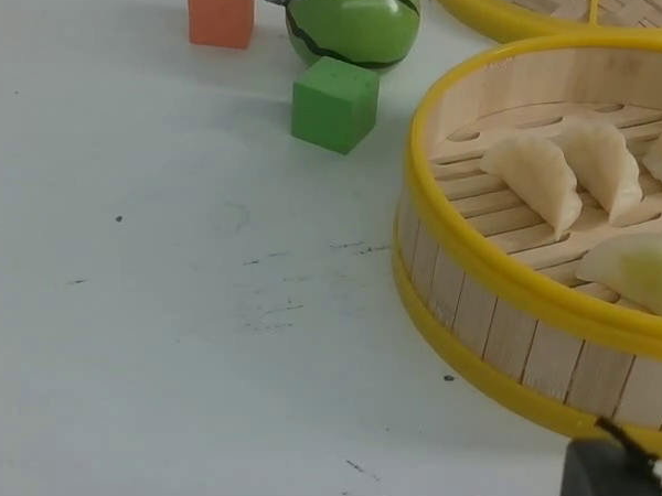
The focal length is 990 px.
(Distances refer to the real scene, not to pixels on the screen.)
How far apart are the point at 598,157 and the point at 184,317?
20.1cm

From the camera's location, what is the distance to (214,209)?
48.6cm

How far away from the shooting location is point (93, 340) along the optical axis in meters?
0.412

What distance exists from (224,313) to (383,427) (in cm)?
8.9

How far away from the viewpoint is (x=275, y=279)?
0.449m

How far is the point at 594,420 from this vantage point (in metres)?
0.381

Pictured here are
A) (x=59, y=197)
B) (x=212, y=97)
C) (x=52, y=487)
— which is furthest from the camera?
(x=212, y=97)

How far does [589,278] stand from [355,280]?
10.3 cm

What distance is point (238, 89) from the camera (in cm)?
57.2

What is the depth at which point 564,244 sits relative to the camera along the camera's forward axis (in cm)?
43.1

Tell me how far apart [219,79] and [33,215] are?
0.508 ft

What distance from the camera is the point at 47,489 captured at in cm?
35.3

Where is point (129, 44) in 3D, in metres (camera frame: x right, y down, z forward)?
(-0.122, -0.124, 0.605)

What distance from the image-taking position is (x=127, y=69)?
22.92 inches

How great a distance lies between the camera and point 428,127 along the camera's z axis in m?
0.460

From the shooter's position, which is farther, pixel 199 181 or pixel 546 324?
pixel 199 181

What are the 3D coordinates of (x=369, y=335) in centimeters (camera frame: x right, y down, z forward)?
(1.6, 3.8, 42.5)

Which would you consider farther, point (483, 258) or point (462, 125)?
point (462, 125)

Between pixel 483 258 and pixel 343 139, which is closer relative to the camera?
pixel 483 258

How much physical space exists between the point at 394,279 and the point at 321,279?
0.109 feet

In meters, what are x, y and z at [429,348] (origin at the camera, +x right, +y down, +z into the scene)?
(0.042, 0.043, 0.422)

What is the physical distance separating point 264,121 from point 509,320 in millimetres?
224

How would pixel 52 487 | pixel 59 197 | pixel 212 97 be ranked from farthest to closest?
pixel 212 97, pixel 59 197, pixel 52 487
